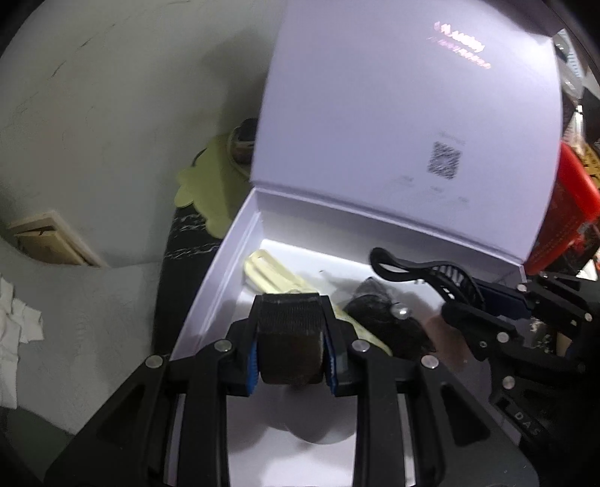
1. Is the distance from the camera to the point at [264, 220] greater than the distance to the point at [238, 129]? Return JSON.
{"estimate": false}
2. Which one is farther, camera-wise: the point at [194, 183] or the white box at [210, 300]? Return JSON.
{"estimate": "point at [194, 183]"}
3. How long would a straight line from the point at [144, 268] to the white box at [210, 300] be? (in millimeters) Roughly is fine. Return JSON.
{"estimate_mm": 495}
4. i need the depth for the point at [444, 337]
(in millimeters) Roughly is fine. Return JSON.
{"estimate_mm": 122}
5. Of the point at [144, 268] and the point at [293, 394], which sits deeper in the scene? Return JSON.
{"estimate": "point at [144, 268]"}
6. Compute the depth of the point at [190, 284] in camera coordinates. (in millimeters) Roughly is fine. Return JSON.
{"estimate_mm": 168}
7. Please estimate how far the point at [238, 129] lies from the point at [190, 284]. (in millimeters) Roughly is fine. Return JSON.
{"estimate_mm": 186}
